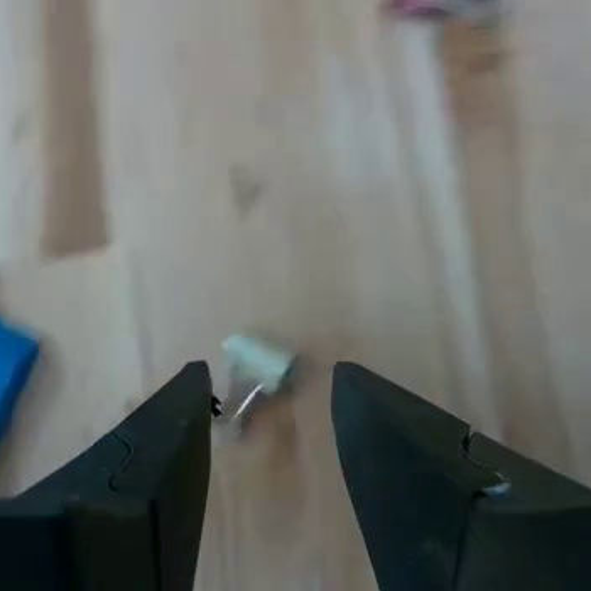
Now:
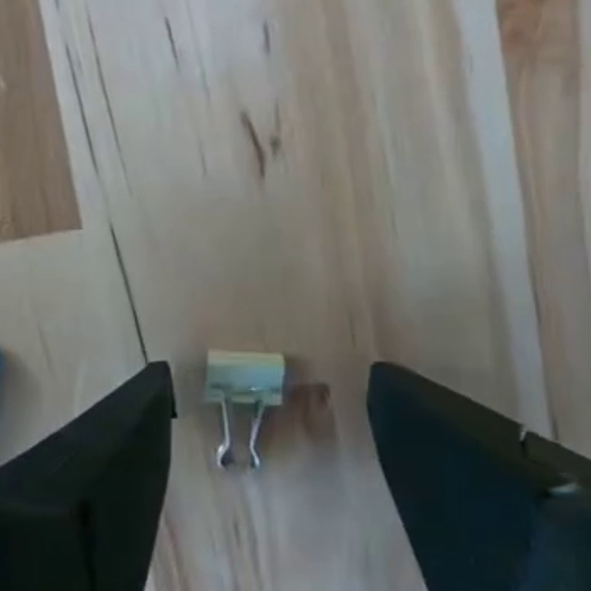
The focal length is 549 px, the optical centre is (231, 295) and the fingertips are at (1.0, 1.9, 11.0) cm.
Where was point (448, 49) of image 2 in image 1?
[399, 115]
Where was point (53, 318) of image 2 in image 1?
[82, 315]
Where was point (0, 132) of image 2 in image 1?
[65, 182]
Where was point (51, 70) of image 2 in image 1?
[105, 140]
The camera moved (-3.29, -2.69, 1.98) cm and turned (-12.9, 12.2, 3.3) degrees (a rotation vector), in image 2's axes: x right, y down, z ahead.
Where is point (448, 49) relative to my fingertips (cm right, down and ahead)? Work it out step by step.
Same point in image 1: (399, 115)
Lens distortion: small
Corrected for the turn = (399, 115) rotated by (12.9, -12.2, -3.3) degrees = (273, -32)
Disparity in x = 273 - 448 = -175 px
Pixels from centre = 273 - 231 = 42 px
Depth = (focal length * move right - pixels from centre * move ahead) / disparity = (549 * (-3.29) - 42 * 1.98) / (-175) = (-1806.21 - 83.16) / (-175) = -1889.37 / (-175) = 10.8 cm
Right of the camera = (x - centre x) * depth / focal length = (448 - 231) * 10.8 / 549 = 4.3 cm
Down from the camera = (y - centre y) * depth / focal length = (49 - 295) * 10.8 / 549 = -4.8 cm
Offset = (right, down, depth) - fingertips = (4.3, -4.8, 10.8) - (1.0, 1.9, 11.0) = (3.3, -6.7, -0.2) cm
Between the fingers? no
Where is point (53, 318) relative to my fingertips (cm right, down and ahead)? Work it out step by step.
Same point in image 1: (82, 315)
Lens distortion: small
Corrected for the turn = (82, 315) rotated by (12.9, -12.2, -3.3) degrees = (-60, 199)
Disparity in y = 199 - 318 = -119 px
Pixels from centre = 199 - 295 = -96 px
Depth = (focal length * move down - pixels from centre * move ahead) / disparity = (549 * (-2.69) - (-96) * 1.98) / (-119) = (-1476.81 - (-190.08)) / (-119) = -1286.73 / (-119) = 10.8 cm
Right of the camera = (x - centre x) * depth / focal length = (53 - 231) * 10.8 / 549 = -3.5 cm
Down from the camera = (y - centre y) * depth / focal length = (318 - 295) * 10.8 / 549 = 0.5 cm
Offset = (right, down, depth) - fingertips = (-3.5, 0.5, 10.8) - (1.0, 1.9, 11.0) = (-4.5, -1.4, -0.2) cm
Between the fingers? maybe
